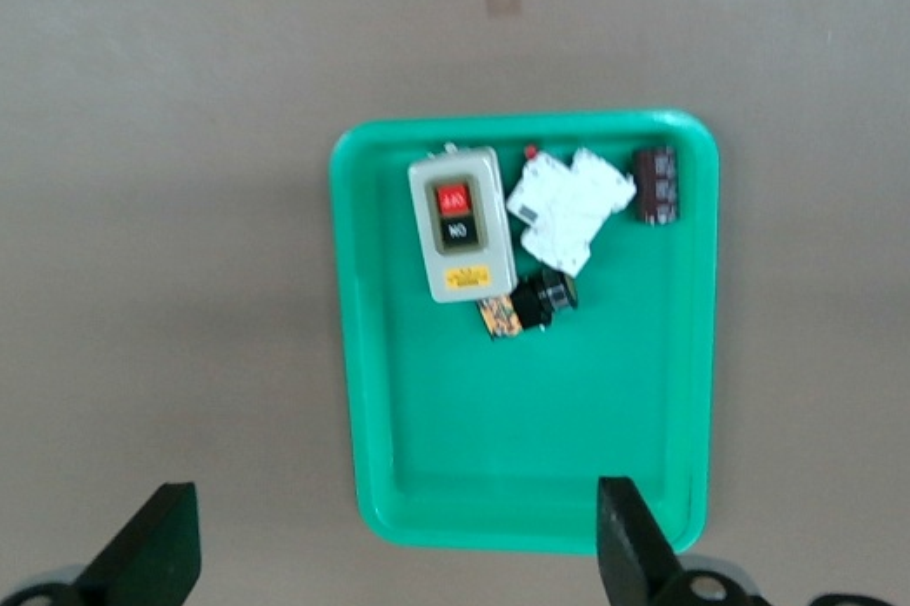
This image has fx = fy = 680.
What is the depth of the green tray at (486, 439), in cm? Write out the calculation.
Actual size ≈ 33.0 cm
Edges: (524, 115), (524, 549)
Size in pixels = 549 - 115 = 434 px
Distance = focal length · actual size / size in pixels = 680 · 33.0 / 434 = 51.7 cm
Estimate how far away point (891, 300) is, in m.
0.46
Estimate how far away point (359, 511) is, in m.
0.57
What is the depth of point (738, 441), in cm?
50.3
